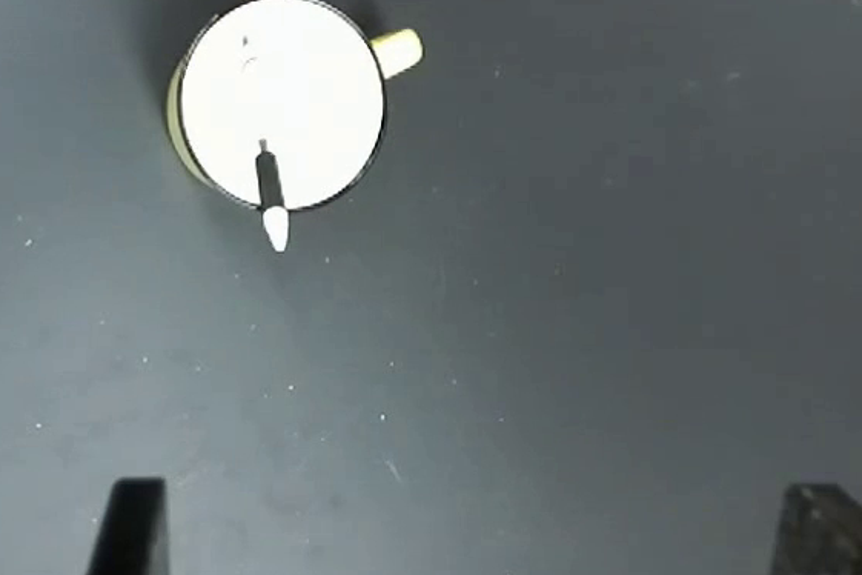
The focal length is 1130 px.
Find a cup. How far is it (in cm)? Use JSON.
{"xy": [311, 86], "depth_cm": 50.3}
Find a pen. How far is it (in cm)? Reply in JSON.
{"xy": [269, 185], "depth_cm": 50.0}
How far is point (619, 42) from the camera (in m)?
0.620
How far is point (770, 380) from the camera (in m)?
0.682
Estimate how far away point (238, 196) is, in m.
0.507
